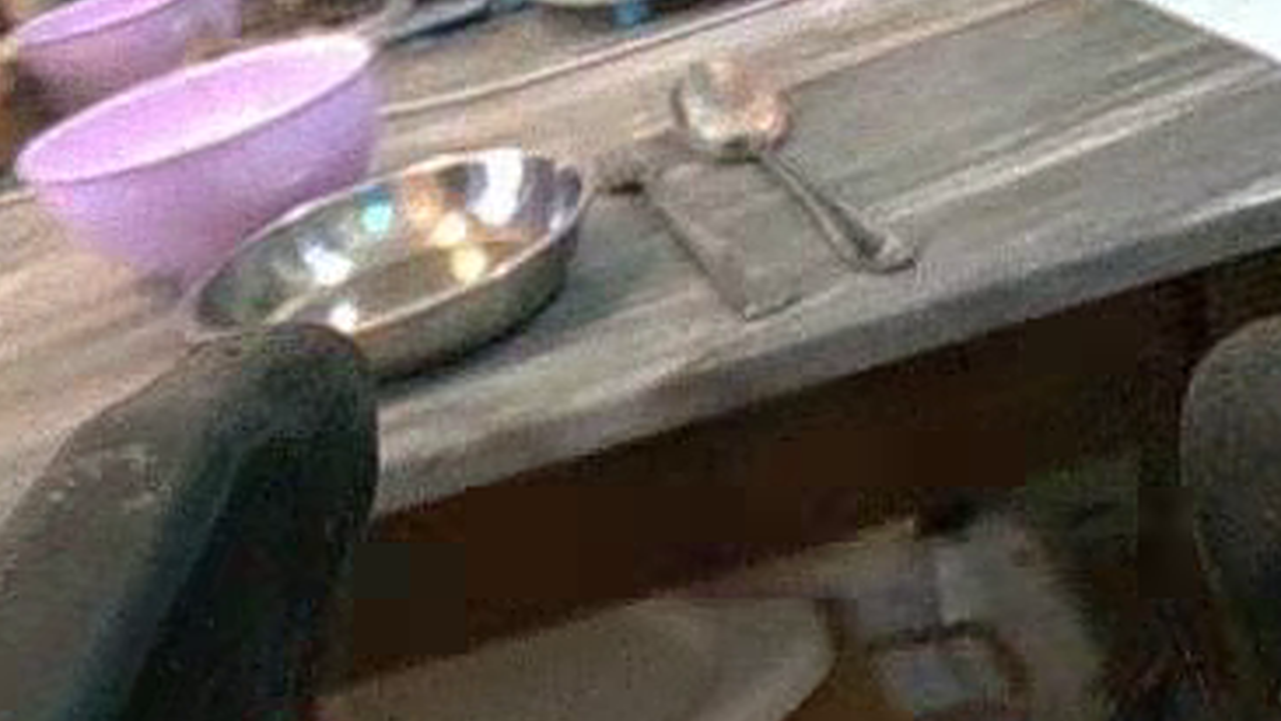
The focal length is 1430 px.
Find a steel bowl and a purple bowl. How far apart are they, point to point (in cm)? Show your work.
Steel bowl: at (435, 257), depth ≈ 50.8 cm
Purple bowl: at (166, 176), depth ≈ 50.1 cm
Gap in the image plane ≈ 9.8 cm
Depth gap = 50.8 - 50.1 = 0.7 cm
Total distance = √(gap in the image plane² + depth gap²) = √(9.8² + 0.7²) = 9.8 cm
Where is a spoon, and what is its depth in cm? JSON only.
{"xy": [733, 124], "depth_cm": 55.3}
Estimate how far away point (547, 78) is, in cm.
71.8
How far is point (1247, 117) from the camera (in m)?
0.474
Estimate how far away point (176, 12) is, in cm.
84.1
